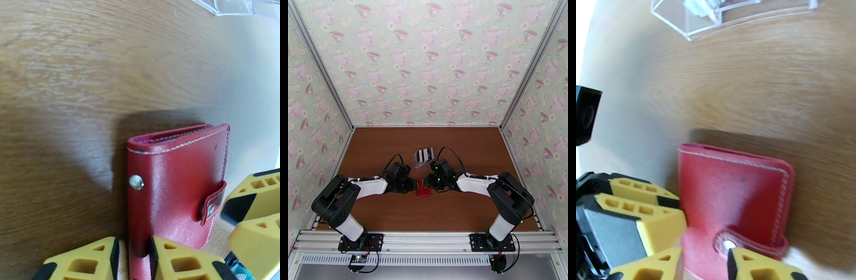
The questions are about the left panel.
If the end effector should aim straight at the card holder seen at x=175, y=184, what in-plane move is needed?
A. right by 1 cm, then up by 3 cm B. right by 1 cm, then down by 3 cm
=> A. right by 1 cm, then up by 3 cm
